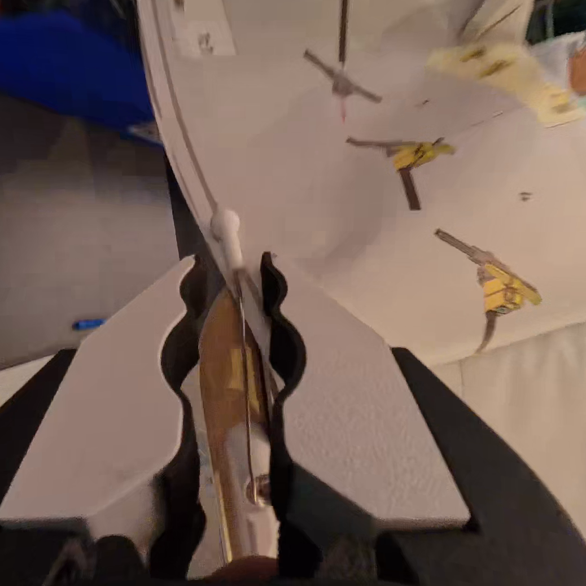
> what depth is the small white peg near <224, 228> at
14.3 cm
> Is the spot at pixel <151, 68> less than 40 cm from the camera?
Yes
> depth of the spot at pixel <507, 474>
7.4 cm
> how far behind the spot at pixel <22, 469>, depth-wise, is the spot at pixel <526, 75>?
14.6 cm
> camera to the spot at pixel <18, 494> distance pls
6.0 cm
